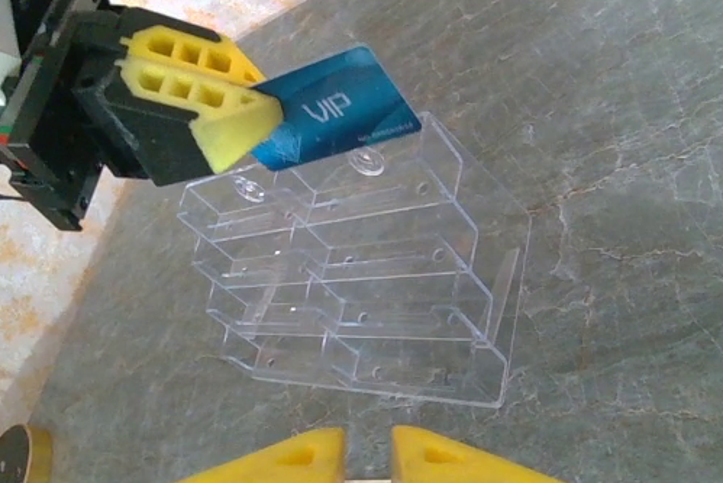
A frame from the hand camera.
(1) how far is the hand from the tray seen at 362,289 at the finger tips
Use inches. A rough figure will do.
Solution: approx 9 in
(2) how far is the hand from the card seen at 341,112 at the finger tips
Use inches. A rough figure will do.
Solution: approx 7 in
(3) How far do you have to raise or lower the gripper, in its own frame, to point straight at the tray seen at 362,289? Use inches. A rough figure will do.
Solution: 4 in down
